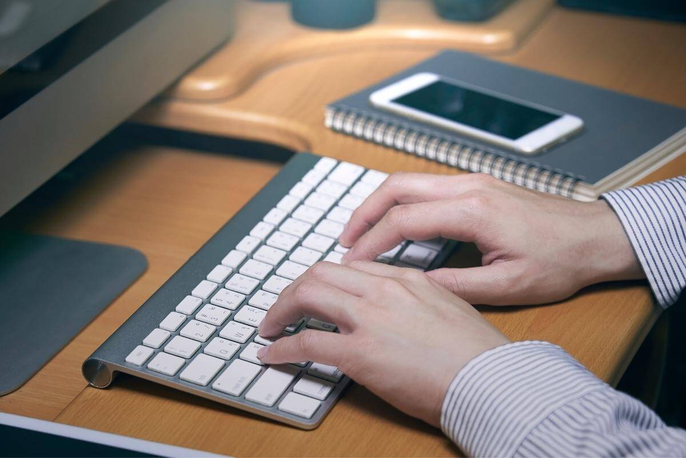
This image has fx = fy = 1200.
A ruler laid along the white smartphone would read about 0.130 m.
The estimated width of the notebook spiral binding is 0.013 m.
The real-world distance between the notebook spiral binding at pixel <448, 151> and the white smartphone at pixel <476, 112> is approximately 0.040 m.
